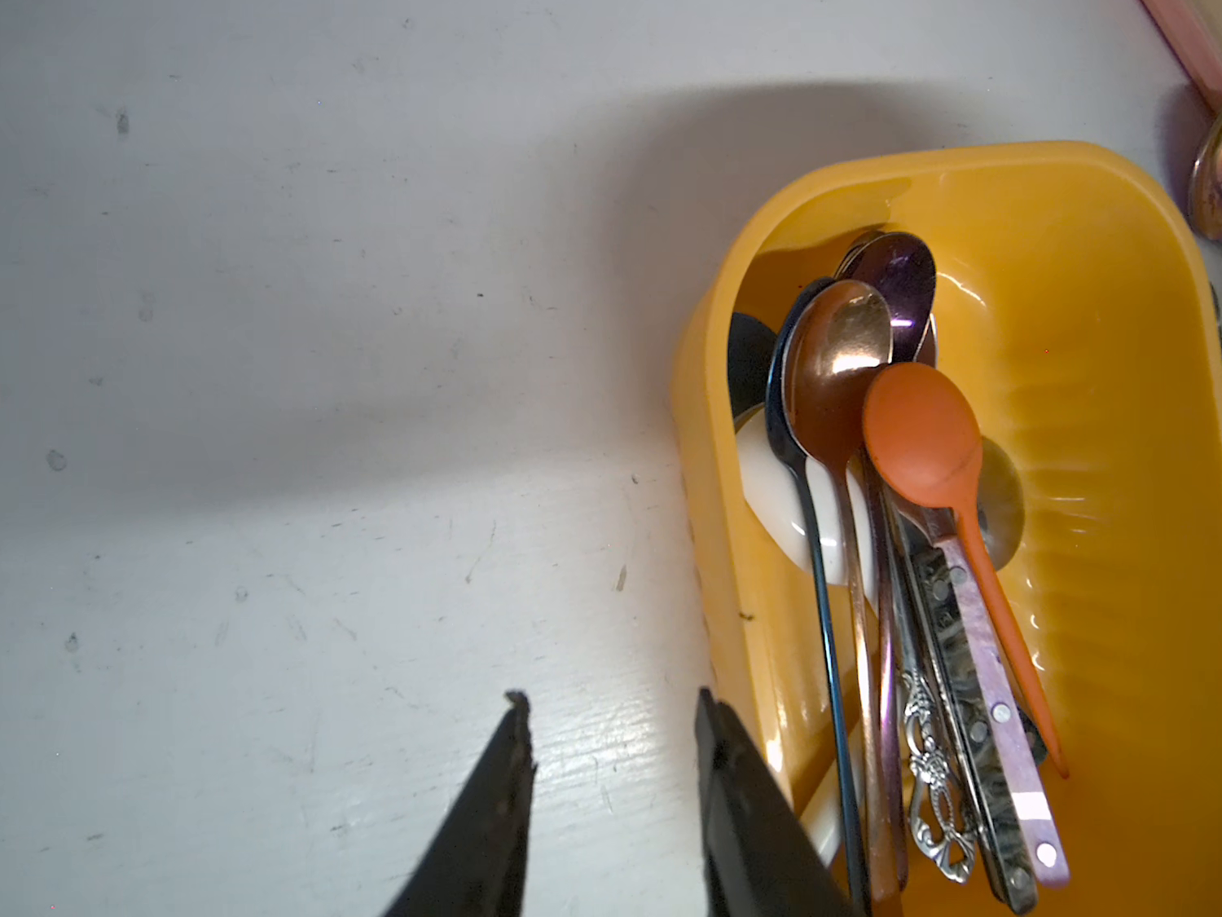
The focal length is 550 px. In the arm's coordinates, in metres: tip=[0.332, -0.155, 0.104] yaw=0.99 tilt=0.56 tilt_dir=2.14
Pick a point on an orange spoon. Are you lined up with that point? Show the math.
Orange spoon: at (920, 422)
Spot straight below the gripper: (547, 592)
Offset right in the image ≈ 0.113 m
Offset up in the image ≈ 0.052 m
Image right, in the arm's axes = (cos(yaw), sin(yaw)) = (cos(0.99), sin(0.99)) = (0.549, 0.836)
Image up, in the arm's axes = (-sin(yaw), cos(yaw)) = (-0.836, 0.549)
Move = offset right × image right + offset up × image up = 0.113 × (0.549, 0.836) + 0.052 × (-0.836, 0.549) = (0.019, 0.123) m
New position = tip + move = (0.332, -0.155) + (0.019, 0.123) = (0.351, -0.032) m
Length of the move = √(0.019² + 0.123²) = 0.124 m
Lined up (within 0.02 m)? 0.124 ≥ 0.02, so no
